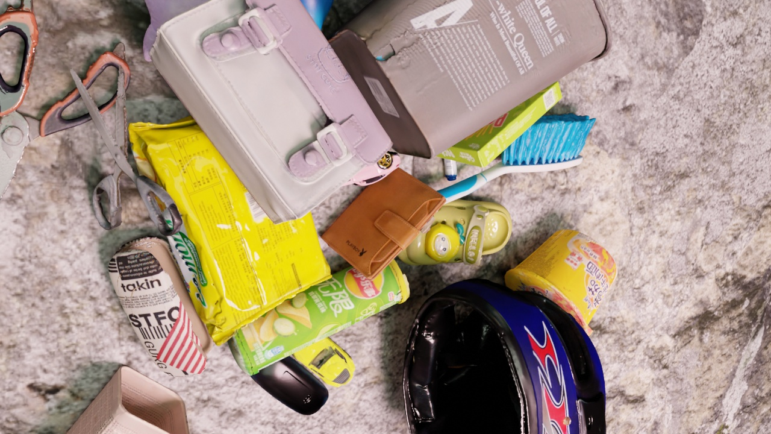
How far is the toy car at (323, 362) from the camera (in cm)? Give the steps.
Edge pixels: (308, 345), (350, 380)
Real span: about 7.0 cm
Span in the image = sqrt((350 - 308)^2 + (380 - 345)^2) = 55 px
Focal length: about 550 px
Distance = focal length * real span / span in the image = 550 * 7.0 / 55 = 70.0 cm
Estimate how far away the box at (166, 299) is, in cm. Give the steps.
Edge pixels: (130, 241), (191, 375)
Real span: about 16.2 cm
Span in the image = sqrt((191 - 130)^2 + (375 - 241)^2) = 147 px
Distance = focal length * real span / span in the image = 550 * 16.2 / 147 = 60.6 cm
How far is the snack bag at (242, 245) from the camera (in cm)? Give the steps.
Edge pixels: (130, 123), (222, 344)
Real span: about 25.5 cm
Span in the image = sqrt((222 - 130)^2 + (344 - 123)^2) = 239 px
Distance = focal length * real span / span in the image = 550 * 25.5 / 239 = 58.7 cm
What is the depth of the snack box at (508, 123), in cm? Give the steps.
Edge pixels: (439, 157), (559, 83)
Real span: about 17.6 cm
Span in the image = sqrt((559 - 439)^2 + (157 - 83)^2) = 141 px
Distance = focal length * real span / span in the image = 550 * 17.6 / 141 = 68.7 cm
